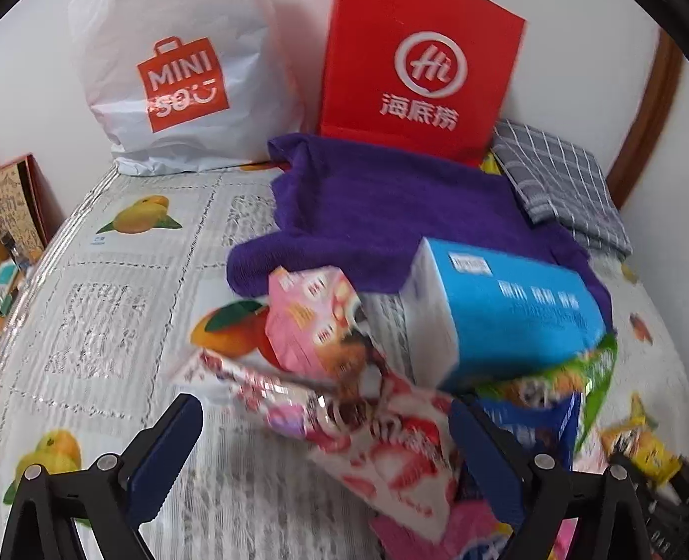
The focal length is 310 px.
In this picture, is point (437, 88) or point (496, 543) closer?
point (496, 543)

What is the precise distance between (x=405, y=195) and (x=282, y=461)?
29.3cm

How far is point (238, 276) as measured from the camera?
0.192 metres

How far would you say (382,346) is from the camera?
196 millimetres

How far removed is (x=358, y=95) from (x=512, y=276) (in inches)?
10.43

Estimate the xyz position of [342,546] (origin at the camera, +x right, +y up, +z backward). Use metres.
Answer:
(0.001, -0.126, -0.106)

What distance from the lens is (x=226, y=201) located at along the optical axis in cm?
27.7

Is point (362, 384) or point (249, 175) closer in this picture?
point (362, 384)

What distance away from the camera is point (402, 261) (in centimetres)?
20.6

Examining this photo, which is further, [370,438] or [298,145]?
[298,145]

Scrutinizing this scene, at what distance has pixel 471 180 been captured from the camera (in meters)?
0.369

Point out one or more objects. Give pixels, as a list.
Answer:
- patterned box (16, 209)

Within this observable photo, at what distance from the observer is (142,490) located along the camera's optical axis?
5.2cm

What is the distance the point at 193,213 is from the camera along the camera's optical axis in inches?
10.15

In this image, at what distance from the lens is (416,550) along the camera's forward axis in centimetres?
9.0

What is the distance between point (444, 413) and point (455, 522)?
0.172 feet

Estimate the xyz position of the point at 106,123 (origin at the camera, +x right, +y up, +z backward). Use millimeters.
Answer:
(-267, 192, -239)
